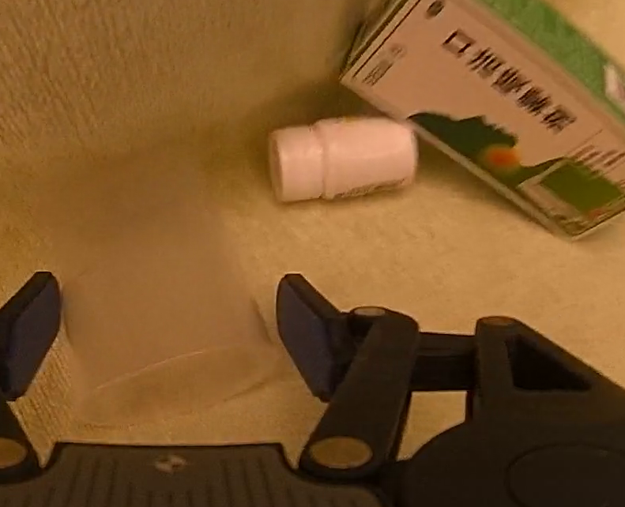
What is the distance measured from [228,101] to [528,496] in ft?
0.432

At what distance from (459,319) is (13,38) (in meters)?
0.153

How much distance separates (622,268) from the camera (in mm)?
212

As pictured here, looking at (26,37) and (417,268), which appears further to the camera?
(417,268)

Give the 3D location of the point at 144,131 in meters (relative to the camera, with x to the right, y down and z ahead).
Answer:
(-0.044, -0.032, 0.148)

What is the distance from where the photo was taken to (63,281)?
0.543 feet

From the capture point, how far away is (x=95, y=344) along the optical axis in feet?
0.527

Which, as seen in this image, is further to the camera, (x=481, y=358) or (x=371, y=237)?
(x=371, y=237)

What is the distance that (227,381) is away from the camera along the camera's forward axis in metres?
0.163

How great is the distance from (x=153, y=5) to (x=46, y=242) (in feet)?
0.278

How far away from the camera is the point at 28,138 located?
123 mm

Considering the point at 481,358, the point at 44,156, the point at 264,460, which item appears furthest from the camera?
the point at 44,156

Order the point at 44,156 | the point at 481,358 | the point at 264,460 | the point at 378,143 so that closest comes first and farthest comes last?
the point at 264,460, the point at 481,358, the point at 44,156, the point at 378,143

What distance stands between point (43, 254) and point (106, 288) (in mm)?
22

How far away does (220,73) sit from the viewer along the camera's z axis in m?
0.148

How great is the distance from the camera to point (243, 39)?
14.2cm

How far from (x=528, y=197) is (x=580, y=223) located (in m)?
0.025

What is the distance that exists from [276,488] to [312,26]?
0.130 metres

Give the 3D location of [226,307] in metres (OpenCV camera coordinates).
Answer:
(-0.025, 0.016, 0.173)

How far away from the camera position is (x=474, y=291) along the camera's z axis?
19.6 centimetres

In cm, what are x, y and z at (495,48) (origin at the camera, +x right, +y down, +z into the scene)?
(5.4, -5.5, 15.6)

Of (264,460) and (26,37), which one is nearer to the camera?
(264,460)

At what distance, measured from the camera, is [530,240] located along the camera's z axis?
21.0 cm
